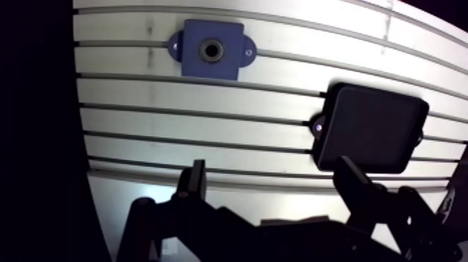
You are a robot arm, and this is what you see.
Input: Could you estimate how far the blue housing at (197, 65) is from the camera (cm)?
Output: Roughly 34 centimetres from the viewpoint.
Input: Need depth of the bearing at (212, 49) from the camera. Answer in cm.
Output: Roughly 33 centimetres.
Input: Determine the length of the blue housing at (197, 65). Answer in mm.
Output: I'd put the blue housing at (197, 65) at 120 millimetres.
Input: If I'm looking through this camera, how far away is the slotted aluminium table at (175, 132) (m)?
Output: 0.41 metres.
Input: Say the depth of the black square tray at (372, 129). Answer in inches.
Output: 16 inches, roughly.
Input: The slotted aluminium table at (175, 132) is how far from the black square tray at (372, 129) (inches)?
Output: I'd say 13 inches.
